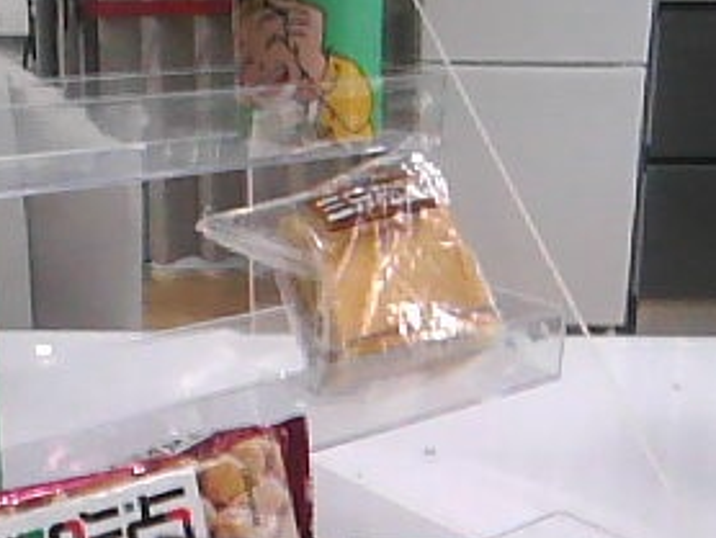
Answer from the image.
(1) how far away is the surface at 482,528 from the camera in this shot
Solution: Around 62.8 centimeters
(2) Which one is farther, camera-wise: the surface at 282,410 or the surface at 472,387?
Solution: The surface at 472,387
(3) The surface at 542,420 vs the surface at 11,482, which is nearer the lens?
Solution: The surface at 11,482
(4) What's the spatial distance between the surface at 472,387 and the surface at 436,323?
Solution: Around 3.2 centimeters
